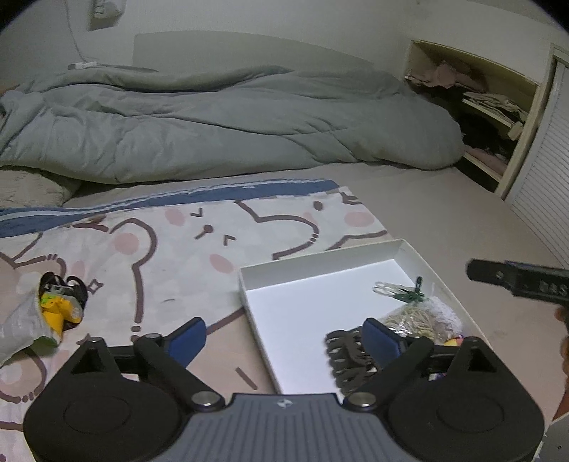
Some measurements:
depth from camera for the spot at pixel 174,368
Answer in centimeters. Close to 7.4 centimeters.
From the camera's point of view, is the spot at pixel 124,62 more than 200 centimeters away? No
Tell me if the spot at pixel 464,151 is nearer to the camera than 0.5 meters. No
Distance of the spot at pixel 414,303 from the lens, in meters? 0.379 meters from the camera.
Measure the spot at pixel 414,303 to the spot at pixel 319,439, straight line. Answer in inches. About 15.3 inches, straight-line.
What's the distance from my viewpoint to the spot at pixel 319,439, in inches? Estimated at 1.9 inches.
